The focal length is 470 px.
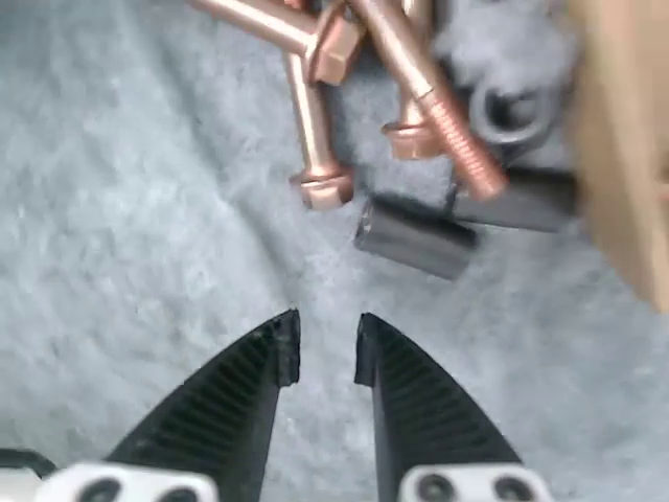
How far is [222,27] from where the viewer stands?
0.428 feet

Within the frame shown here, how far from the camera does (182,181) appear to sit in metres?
0.148

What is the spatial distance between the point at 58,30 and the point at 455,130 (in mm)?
111

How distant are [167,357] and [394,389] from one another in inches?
4.27

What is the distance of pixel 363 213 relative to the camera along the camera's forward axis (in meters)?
0.152

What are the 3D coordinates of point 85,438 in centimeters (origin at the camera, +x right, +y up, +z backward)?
(-10.6, -7.6, -19.3)

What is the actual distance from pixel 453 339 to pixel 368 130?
0.274 feet

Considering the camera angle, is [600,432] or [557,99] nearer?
[557,99]

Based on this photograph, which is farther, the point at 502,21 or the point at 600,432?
the point at 600,432

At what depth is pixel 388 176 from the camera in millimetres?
149

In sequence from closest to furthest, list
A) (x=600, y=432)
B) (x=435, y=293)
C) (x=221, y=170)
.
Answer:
(x=221, y=170), (x=435, y=293), (x=600, y=432)

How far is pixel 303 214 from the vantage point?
15.4 cm

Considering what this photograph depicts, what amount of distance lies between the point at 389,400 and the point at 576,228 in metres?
0.098

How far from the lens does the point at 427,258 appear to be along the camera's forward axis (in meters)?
0.152

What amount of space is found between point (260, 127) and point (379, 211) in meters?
0.044

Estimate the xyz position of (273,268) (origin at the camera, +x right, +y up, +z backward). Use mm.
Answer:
(-25, -6, -162)

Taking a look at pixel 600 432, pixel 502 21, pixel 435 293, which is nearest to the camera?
pixel 502 21

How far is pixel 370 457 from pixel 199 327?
3.62 inches

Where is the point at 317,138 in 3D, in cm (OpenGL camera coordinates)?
(-0.8, 3.2, -13.5)

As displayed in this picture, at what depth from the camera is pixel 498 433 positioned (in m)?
0.088

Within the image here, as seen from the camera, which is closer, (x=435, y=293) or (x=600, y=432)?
(x=435, y=293)

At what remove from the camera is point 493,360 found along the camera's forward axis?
18.0cm

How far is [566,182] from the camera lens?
143 millimetres
